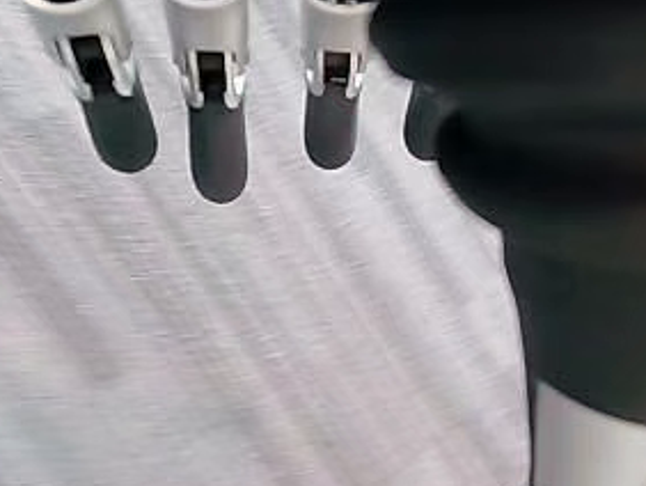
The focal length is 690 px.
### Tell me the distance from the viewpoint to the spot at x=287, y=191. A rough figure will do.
The estimated depth of the spot at x=287, y=191 from the camera is 0.71 m.

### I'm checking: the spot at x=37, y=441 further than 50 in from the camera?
No.

